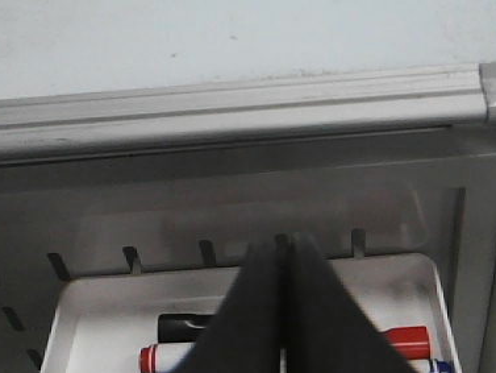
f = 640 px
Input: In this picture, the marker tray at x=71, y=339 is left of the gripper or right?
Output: left
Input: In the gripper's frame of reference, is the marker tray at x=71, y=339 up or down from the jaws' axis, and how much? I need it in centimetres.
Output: 16.5 down
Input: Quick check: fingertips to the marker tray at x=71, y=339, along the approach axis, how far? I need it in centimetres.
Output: 18.6
